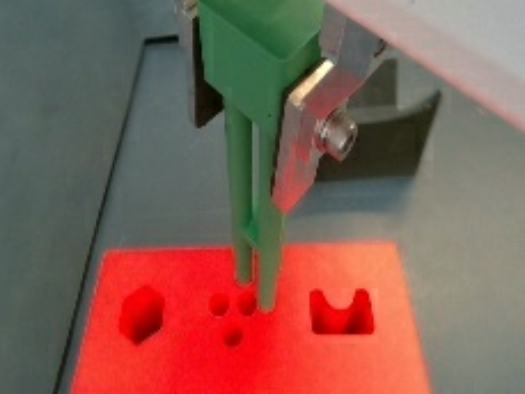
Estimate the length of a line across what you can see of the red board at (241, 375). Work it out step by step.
Physical size ≈ 22.8 cm
Endpoints: (76, 375), (425, 375)
Size in pixels = 425 − 76 = 349 px
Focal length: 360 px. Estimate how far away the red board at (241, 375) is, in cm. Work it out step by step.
Depth = focal length × physical size ÷ size in pixels = 360 × 22.8 ÷ 349 = 23.5 cm
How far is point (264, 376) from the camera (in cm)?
23.2
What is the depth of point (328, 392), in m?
0.223
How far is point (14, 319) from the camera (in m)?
0.283
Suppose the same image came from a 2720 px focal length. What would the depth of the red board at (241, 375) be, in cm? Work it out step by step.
Depth = focal length × physical size ÷ size in pixels = 2720 × 22.8 ÷ 349 = 177.7 cm
